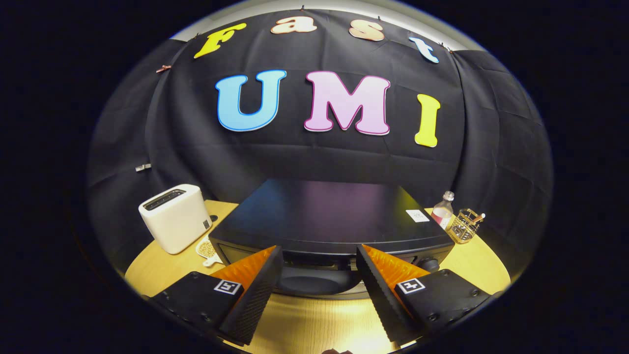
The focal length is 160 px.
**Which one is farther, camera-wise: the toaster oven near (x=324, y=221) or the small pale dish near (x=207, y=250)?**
small pale dish

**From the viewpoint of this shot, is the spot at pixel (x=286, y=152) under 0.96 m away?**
Yes.

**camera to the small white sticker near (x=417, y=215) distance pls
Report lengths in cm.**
20.7

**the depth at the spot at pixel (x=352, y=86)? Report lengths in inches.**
21.0

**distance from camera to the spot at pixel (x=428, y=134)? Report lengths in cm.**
62.0

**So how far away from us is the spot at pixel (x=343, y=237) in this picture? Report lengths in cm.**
16.7

